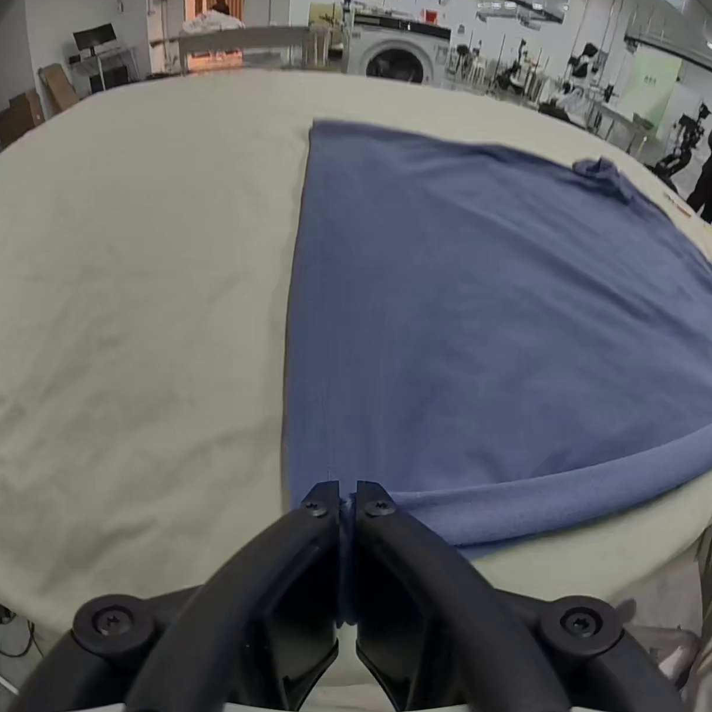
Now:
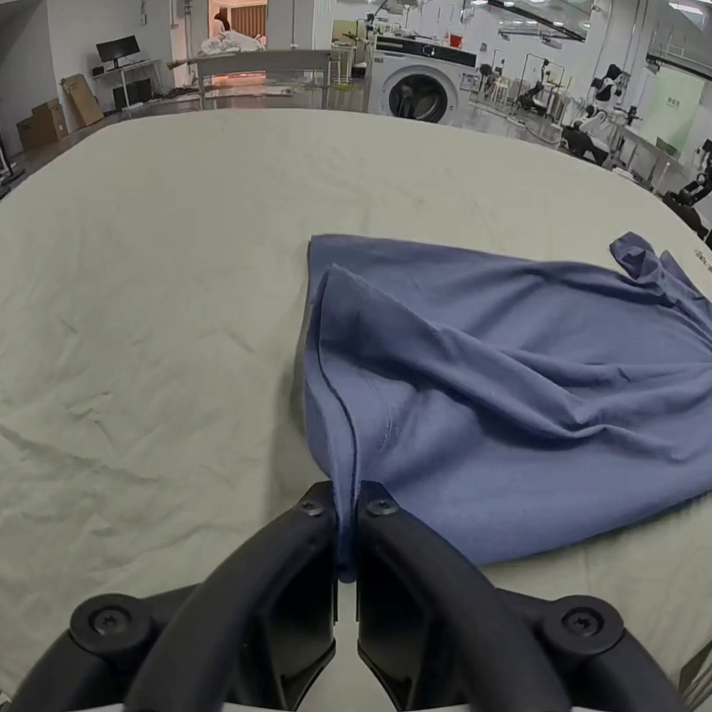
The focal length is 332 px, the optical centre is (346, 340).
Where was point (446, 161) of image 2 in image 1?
[421, 104]
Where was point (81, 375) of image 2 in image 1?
[93, 229]
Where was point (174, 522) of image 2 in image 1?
[177, 310]
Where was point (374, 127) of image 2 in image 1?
[355, 84]
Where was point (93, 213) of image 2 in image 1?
[98, 141]
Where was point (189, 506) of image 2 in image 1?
[194, 295]
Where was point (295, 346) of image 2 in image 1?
[294, 193]
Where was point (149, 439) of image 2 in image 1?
[159, 255]
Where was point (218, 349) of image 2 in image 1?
[225, 197]
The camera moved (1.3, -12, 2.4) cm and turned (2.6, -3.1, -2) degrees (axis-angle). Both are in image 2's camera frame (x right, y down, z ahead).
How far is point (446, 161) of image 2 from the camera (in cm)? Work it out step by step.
Same point in image 1: (421, 104)
Lens distortion: too large to triangulate
Estimated depth ≈ 56.2 cm
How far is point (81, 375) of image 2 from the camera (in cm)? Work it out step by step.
Same point in image 1: (93, 229)
Lens distortion: too large to triangulate
Estimated depth ≈ 21.0 cm
